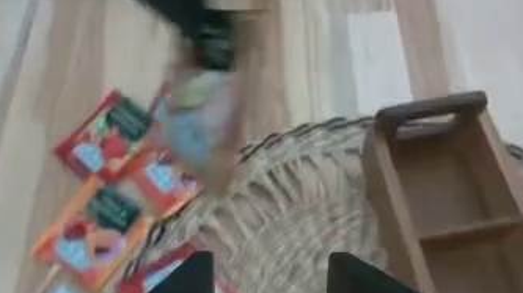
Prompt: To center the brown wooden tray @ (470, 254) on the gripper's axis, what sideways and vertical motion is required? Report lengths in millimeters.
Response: 150 millimeters to the right and 105 millimeters down.

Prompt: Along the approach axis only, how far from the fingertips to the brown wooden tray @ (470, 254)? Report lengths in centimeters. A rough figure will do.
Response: 20 centimeters.

